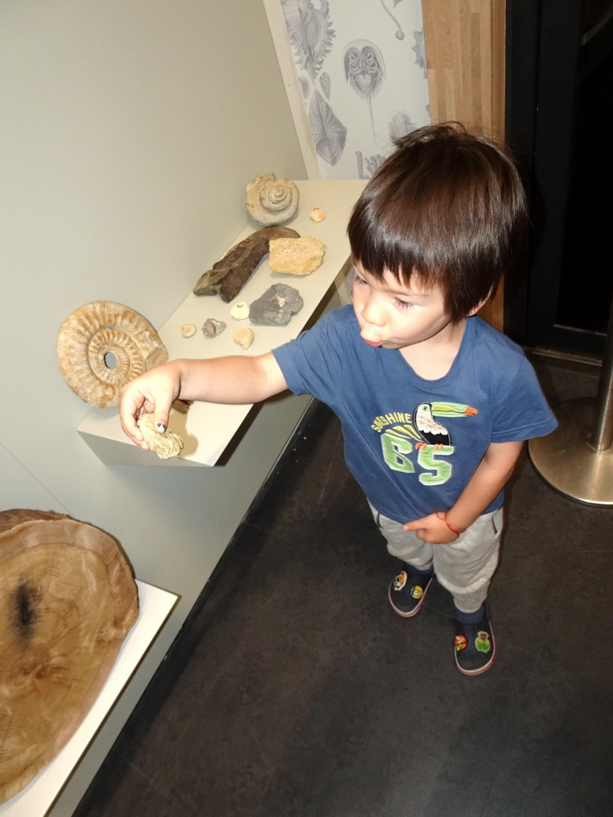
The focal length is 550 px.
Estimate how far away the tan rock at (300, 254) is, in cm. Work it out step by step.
Opposite edges: (268, 254), (324, 254)
Actual span ≈ 13.6 cm
Span in the image = 324 − 268 = 56 px
Distance from the camera = focal length × actual span ÷ span in the image = 550 × 13.6 ÷ 56 = 133.6 cm
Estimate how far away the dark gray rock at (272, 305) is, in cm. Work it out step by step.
Opposite edges: (250, 305), (303, 305)
Actual span ≈ 12.2 cm
Span in the image = 303 − 250 = 53 px
Distance from the camera = focal length × actual span ÷ span in the image = 550 × 12.2 ÷ 53 = 126.6 cm
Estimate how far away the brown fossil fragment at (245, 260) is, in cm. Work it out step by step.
Opposite edges: (208, 296), (281, 226)
Actual span ≈ 25.0 cm
Span in the image = √((281 − 208)² + (296 − 226)²) = 101 px
Distance from the camera = focal length × actual span ÷ span in the image = 550 × 25.0 ÷ 101 = 136.1 cm
